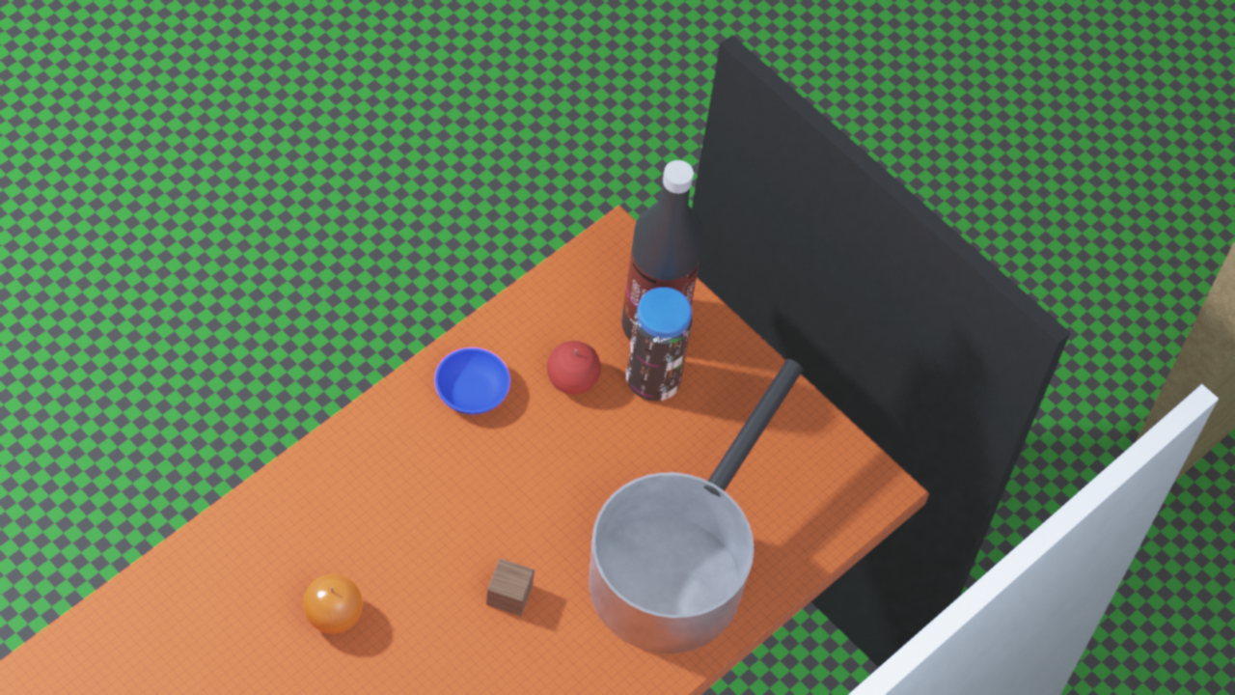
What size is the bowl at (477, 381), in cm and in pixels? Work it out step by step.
Real size: about 8.2 cm
Endpoints: (435, 381), (508, 381)
Apparent size = 508 - 435 = 73 px
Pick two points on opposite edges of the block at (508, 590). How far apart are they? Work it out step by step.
Real size: about 5.0 cm
Endpoints: (502, 609), (517, 564)
Apparent size = sqrt((517 - 502)^2 + (609 - 564)^2) = 47 px
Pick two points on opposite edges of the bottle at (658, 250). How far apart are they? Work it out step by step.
Real size: about 7.5 cm
Endpoints: (631, 247), (700, 257)
Apparent size = sqrt((700 - 631)^2 + (257 - 247)^2) = 70 px
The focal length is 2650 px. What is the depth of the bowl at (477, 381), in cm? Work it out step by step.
Distance = focal length * real size / apparent size = 2650 * 8.2 / 73 = 297.7 cm
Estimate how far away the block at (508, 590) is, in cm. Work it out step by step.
Distance = focal length * real size / apparent size = 2650 * 5.0 / 47 = 281.9 cm
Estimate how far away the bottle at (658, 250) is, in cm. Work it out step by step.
Distance = focal length * real size / apparent size = 2650 * 7.5 / 70 = 283.9 cm
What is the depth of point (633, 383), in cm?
296.2
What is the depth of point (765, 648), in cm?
369.1
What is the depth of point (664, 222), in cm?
282.7
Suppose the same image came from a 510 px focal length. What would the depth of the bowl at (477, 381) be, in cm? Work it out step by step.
Distance = focal length * real size / apparent size = 510 * 8.2 / 73 = 57.3 cm
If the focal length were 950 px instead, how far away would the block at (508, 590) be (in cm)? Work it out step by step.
Distance = focal length * real size / apparent size = 950 * 5.0 / 47 = 101.1 cm
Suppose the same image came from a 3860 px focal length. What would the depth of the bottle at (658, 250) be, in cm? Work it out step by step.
Distance = focal length * real size / apparent size = 3860 * 7.5 / 70 = 413.6 cm
